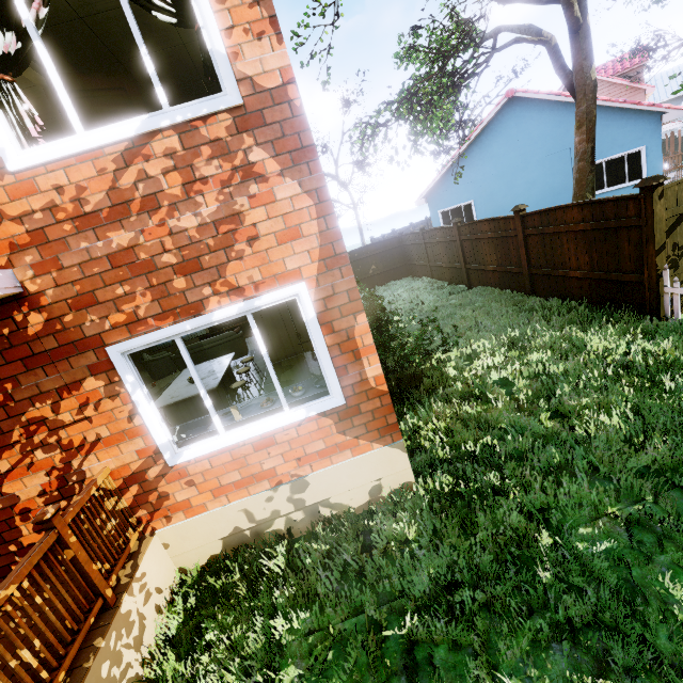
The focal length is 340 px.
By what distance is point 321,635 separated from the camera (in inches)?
118

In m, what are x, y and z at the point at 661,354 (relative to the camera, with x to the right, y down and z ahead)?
(4.78, 0.20, 5.11)

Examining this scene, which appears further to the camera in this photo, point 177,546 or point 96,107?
point 96,107

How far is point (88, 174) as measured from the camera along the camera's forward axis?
9.59ft

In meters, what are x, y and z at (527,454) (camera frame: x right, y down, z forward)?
(2.19, 1.32, 4.01)

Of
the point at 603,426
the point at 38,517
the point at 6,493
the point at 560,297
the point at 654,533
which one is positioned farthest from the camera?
the point at 560,297

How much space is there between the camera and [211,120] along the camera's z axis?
9.72 feet

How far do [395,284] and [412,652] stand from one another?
52.0 feet

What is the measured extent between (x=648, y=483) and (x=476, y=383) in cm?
303

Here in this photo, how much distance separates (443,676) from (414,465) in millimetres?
2169

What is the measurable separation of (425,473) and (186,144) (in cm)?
430

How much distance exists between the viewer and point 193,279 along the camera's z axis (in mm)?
3256

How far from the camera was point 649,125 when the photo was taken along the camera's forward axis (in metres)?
13.8

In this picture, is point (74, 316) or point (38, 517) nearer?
point (38, 517)

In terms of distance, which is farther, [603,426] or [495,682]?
[603,426]

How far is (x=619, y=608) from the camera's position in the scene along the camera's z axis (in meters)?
2.48

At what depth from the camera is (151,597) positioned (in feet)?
11.3

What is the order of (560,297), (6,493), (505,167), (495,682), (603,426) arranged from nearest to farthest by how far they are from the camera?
(495,682) < (6,493) < (603,426) < (560,297) < (505,167)

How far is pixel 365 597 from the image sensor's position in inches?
124

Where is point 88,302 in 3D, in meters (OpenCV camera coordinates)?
(-2.35, -0.36, 3.17)

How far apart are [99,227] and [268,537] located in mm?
3740

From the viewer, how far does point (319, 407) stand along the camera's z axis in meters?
3.76

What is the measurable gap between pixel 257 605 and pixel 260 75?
4.91 m
